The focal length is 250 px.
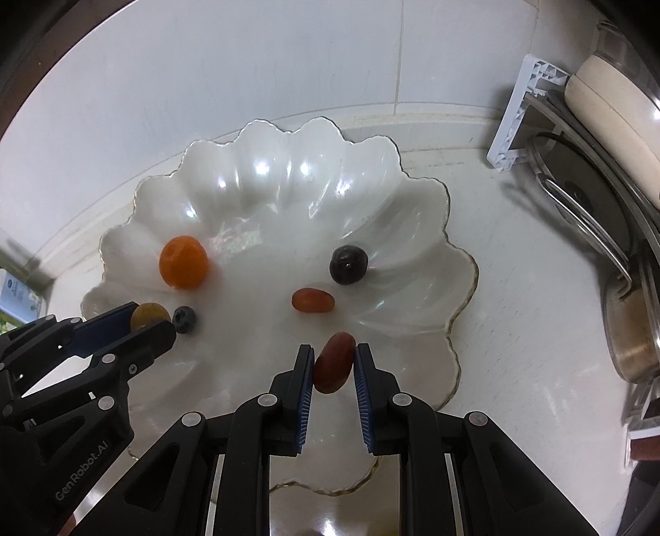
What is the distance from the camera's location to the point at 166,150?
19.6 centimetres

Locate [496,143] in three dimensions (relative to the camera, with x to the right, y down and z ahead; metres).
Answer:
(0.187, -0.162, 0.216)

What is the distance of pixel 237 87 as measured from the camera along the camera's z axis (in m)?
0.167

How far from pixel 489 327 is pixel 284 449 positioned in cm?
18.5

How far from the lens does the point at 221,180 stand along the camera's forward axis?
21.4 centimetres

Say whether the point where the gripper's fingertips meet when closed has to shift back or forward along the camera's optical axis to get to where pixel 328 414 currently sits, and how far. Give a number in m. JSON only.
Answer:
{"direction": "forward", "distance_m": 0.032}

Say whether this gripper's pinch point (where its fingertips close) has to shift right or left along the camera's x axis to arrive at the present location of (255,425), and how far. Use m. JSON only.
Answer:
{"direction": "left", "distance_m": 0.025}

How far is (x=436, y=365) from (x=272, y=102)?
25.4cm

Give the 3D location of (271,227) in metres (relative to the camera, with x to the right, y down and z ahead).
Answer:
(-0.056, -0.051, 0.221)

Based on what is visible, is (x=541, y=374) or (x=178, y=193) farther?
(x=178, y=193)

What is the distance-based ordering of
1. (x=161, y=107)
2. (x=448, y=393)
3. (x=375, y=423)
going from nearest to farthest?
1. (x=375, y=423)
2. (x=448, y=393)
3. (x=161, y=107)

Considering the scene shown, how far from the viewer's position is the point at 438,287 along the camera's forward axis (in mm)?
140

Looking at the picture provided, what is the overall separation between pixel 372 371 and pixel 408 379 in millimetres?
37

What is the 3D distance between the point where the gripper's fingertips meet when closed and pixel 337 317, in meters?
0.053

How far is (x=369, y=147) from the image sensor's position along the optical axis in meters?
0.182

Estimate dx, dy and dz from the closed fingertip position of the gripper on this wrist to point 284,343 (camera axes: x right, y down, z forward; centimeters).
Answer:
(-3.7, 0.7, 4.8)

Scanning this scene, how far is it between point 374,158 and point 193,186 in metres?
0.170

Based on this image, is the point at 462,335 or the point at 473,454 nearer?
the point at 473,454

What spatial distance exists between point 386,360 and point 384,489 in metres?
0.102

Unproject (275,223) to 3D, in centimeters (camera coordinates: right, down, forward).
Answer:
(-5.3, -5.5, 22.2)

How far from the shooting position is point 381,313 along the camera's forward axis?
0.557 feet

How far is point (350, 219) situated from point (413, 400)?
0.158 meters

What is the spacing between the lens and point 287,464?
4.17 inches

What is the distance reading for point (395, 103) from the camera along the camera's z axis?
8.72 inches

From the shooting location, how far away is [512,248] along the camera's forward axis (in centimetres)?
21.1

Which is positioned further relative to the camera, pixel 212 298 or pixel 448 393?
pixel 212 298

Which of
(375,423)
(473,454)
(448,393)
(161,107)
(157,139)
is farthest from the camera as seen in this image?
(157,139)
